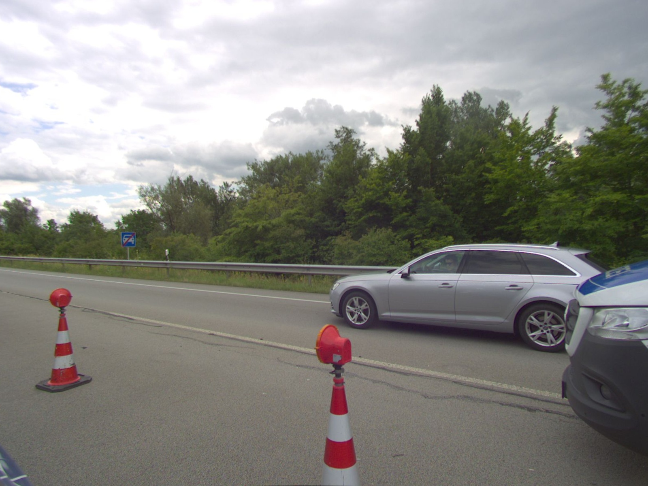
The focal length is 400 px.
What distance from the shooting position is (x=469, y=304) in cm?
597

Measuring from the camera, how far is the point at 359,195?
63.8ft

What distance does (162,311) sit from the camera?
9133 mm

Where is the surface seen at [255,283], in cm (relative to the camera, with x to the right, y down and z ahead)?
(-264, 152, 1544)

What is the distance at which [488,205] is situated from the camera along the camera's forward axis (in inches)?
737

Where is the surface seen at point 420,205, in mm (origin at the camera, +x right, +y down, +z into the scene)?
(4519, -1688, 19209)

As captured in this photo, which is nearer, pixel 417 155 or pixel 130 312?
pixel 130 312

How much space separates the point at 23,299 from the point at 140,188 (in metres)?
40.5

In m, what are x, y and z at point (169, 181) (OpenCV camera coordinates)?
(-19.90, -7.73, 51.02)

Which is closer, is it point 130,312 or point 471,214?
point 130,312

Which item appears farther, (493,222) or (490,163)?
(493,222)

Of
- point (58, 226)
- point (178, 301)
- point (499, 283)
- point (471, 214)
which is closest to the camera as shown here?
point (499, 283)

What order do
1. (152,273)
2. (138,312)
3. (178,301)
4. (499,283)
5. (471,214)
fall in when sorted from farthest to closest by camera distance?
(152,273) > (471,214) > (178,301) > (138,312) > (499,283)

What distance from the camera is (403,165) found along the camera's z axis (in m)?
17.9

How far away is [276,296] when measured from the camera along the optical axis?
11474mm

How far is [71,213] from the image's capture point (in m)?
59.6

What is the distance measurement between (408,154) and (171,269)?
11.5 meters

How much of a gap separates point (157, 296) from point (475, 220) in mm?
13413

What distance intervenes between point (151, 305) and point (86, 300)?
106 inches

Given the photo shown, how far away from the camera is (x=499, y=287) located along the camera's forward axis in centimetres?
579

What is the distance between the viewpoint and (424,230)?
56.5ft

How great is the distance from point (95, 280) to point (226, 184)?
61614 millimetres

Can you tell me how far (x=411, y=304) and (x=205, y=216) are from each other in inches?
1861
